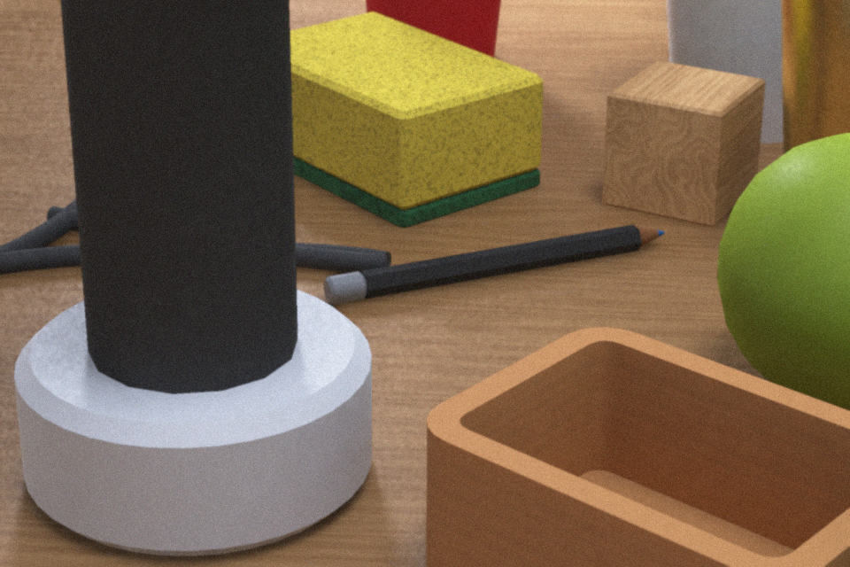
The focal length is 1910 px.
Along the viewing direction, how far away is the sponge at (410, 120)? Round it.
60 cm
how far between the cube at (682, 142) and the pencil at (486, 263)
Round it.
8 cm
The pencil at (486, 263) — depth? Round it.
58 cm
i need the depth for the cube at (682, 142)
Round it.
61 cm
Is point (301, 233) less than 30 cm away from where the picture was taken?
no
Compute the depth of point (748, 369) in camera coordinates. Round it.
53 cm
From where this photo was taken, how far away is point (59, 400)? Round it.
44 cm
